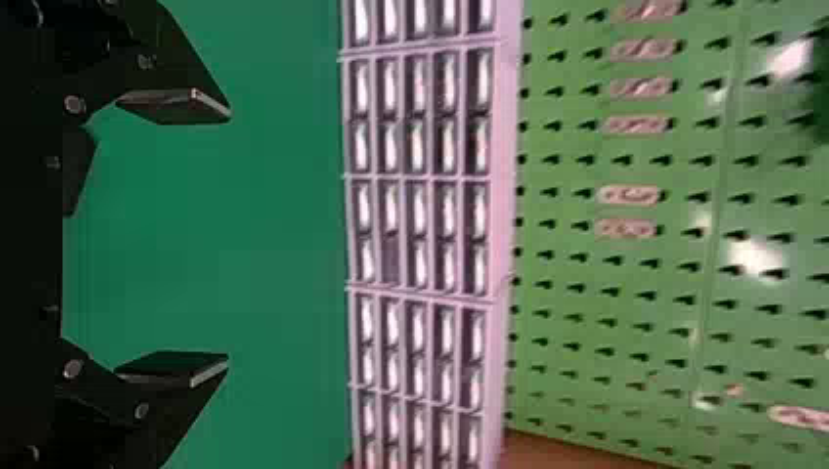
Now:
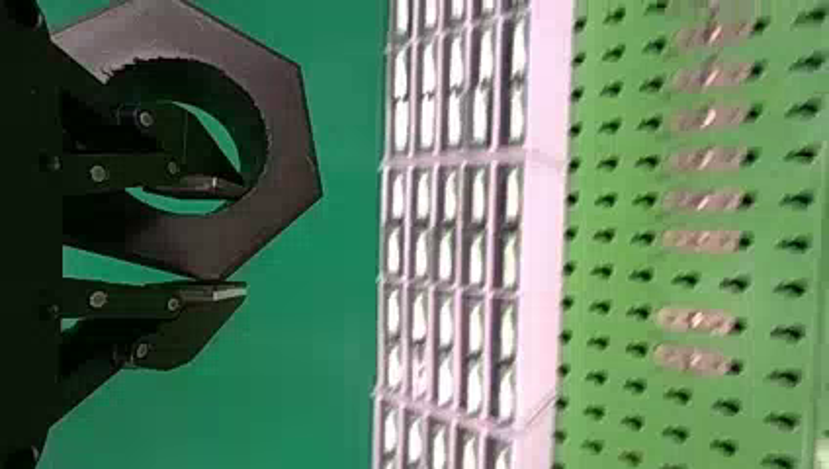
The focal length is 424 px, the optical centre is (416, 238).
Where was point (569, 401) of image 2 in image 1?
[522, 279]
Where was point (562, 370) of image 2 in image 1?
[517, 252]
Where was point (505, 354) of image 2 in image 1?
[478, 235]
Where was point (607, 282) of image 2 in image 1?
[555, 167]
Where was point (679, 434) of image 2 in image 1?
[613, 292]
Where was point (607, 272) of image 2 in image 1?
[555, 160]
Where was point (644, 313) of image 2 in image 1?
[587, 194]
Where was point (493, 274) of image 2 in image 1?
[465, 161]
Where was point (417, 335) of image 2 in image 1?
[390, 224]
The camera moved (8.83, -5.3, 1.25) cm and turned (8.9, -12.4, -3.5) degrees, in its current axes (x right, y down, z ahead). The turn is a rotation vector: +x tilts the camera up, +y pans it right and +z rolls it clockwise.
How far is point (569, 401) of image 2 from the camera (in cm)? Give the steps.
Match in image 1: (522, 279)
Lens distortion: small
With the camera's turn undone = (522, 279) rotated by (-8.9, 12.4, 3.5) degrees = (627, 364)
Shift in x = 627 - 569 = 58 px
Pixels from centre = 627 - 416 = 211 px
Depth = (focal length × move right - pixels from centre × move ahead) / shift = (424 × 8.83 - 211 × 1.25) / 58 = (3743.92 - 263.75) / 58 = 3480.17 / 58 = 60.0 cm
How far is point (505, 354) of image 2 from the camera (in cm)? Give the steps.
Match in image 1: (478, 235)
Lens distortion: small
With the camera's turn undone = (478, 235) rotated by (-8.9, 12.4, 3.5) degrees = (576, 310)
Shift in x = 576 - 505 = 71 px
Pixels from centre = 576 - 416 = 160 px
Depth = (focal length × move right - pixels from centre × move ahead) / shift = (424 × 8.83 - 160 × 1.25) / 71 = (3743.92 - 200) / 71 = 3543.92 / 71 = 49.9 cm
